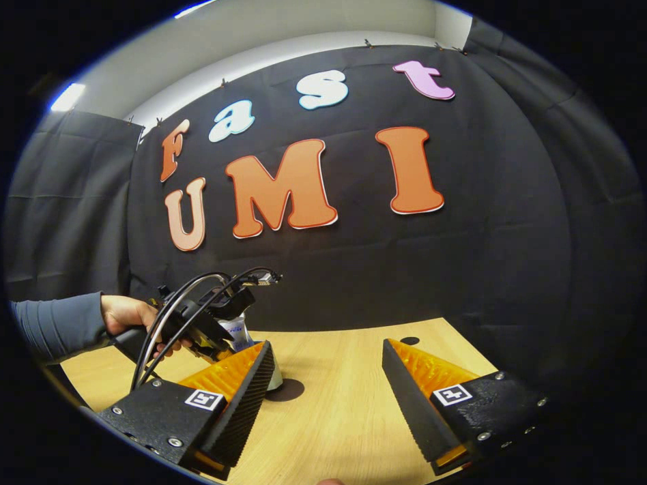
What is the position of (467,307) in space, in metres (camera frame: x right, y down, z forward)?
(0.444, 0.222, 0.540)

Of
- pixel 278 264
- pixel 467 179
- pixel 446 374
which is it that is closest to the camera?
pixel 446 374

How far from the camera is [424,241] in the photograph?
569 millimetres

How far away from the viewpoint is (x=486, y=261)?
0.515 m

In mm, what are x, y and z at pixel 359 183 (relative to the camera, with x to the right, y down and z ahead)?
(102, -191, 599)

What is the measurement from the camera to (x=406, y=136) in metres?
0.553

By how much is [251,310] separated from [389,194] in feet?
2.089

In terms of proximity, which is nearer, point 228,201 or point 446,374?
point 446,374

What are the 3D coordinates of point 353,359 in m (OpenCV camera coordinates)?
(0.071, 0.308, 0.439)

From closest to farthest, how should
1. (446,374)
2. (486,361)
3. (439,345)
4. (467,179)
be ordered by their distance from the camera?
(446,374)
(486,361)
(439,345)
(467,179)

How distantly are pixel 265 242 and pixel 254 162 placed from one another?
314 mm

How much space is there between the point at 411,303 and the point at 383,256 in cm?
18.6

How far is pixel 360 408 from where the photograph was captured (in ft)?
0.815

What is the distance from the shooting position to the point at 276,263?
0.686m

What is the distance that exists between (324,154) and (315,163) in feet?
0.139

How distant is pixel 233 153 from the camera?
0.708 meters

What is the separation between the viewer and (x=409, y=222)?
0.575 meters

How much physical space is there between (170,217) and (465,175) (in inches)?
45.68

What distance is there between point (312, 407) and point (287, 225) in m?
0.553

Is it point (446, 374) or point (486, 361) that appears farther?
point (486, 361)

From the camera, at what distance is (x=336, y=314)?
64.9 cm

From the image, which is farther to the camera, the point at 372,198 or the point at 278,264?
the point at 278,264

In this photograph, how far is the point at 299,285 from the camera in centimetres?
67.2
